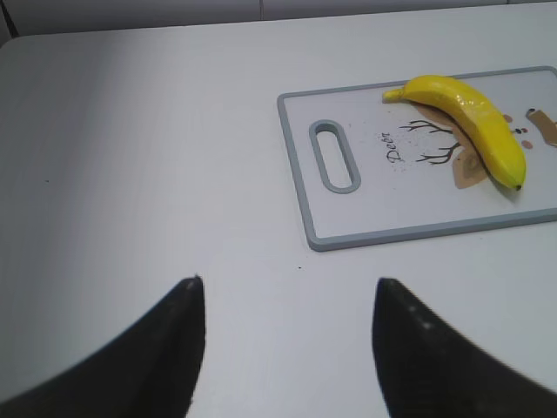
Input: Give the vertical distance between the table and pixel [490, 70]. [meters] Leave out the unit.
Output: 0.000
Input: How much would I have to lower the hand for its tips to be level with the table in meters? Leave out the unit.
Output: 0.223
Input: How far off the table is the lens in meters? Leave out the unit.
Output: 0.336
